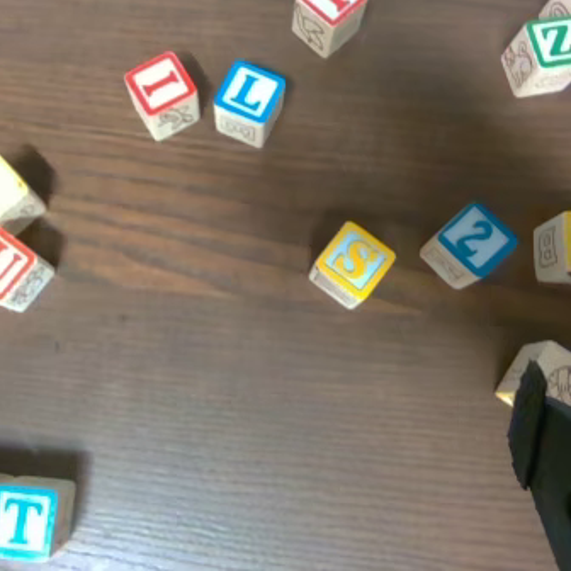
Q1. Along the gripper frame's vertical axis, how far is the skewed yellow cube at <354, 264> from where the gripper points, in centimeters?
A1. down 4.1 centimeters

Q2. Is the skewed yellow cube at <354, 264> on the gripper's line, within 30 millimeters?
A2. no

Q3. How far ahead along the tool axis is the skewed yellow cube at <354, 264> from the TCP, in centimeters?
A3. 17.3 centimeters

